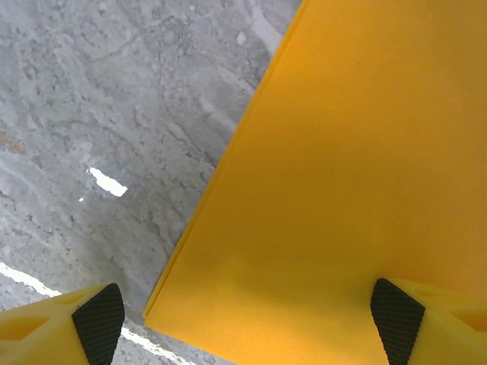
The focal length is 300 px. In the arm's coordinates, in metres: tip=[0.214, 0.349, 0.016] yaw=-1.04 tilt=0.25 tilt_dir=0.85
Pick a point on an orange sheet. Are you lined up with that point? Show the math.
Orange sheet: at (348, 182)
Going straight down, the gripper lands at: (248, 290)
Error right in the image ≈ 0.029 m
Error up in the image ≈ 0.036 m
Image right, in the arm's axes = (cos(yaw), sin(yaw)) = (cos(-1.04), sin(-1.04)) = (0.506, -0.862)
Image up, in the arm's axes = (-sin(yaw), cos(yaw)) = (0.862, 0.506)
Move = error right × image right + error up × image up = 0.029 × (0.506, -0.862) + 0.036 × (0.862, 0.506) = (0.046, -0.007) m
New position = tip + move = (0.214, 0.349) + (0.046, -0.007) = (0.260, 0.342) m
Distance to move = √(0.046² + (-0.007)²) = 0.047 m
Lined up (within 0.02 m)? 0.047 ≥ 0.02, so no
